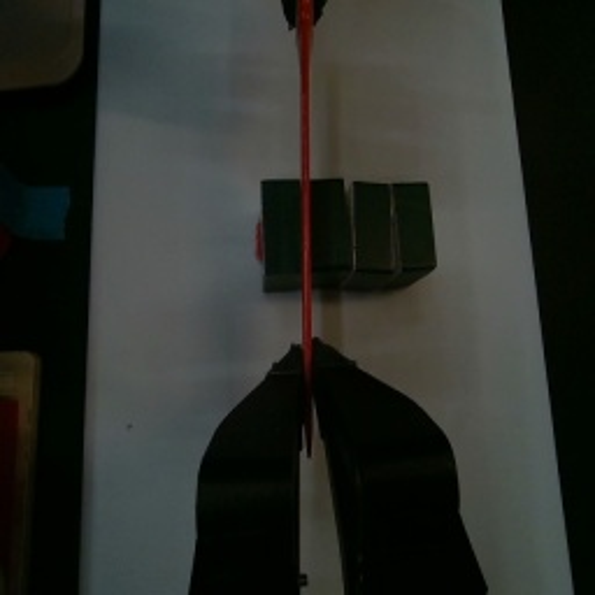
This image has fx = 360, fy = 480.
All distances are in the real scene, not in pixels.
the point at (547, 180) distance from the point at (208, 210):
22 centimeters
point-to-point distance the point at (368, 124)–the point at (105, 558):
23 centimeters
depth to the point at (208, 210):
21 centimeters
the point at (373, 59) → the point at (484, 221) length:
11 centimeters
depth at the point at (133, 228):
21 centimeters
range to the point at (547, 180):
23 centimeters
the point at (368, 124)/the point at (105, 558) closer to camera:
The point at (105, 558)
